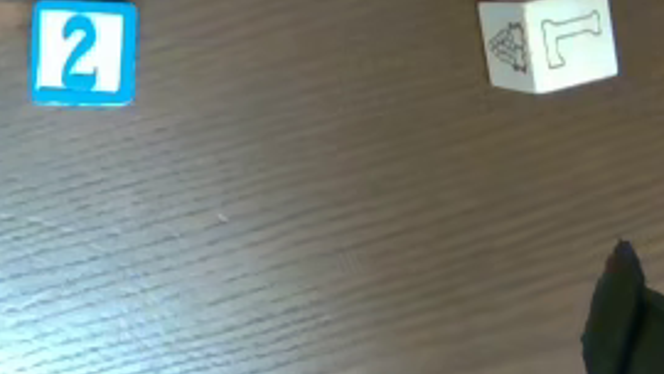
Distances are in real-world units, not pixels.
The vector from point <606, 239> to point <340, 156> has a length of 4.4 inches.
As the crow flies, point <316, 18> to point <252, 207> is 2.7 inches.
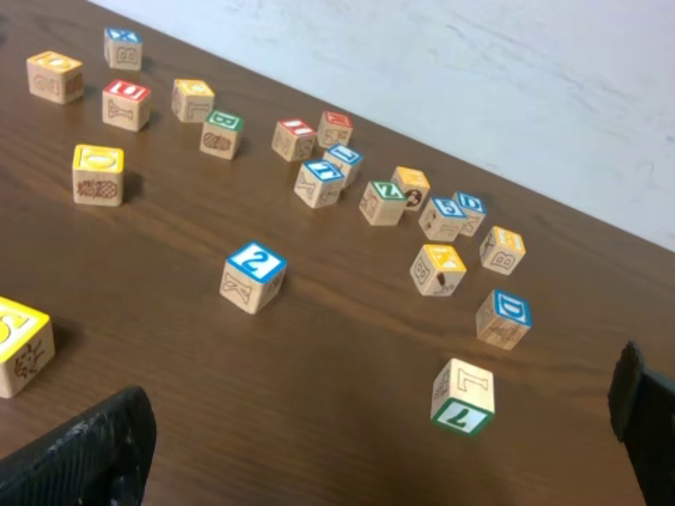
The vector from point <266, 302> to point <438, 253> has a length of 5.7 inches.
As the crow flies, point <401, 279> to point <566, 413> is 6.3 inches.
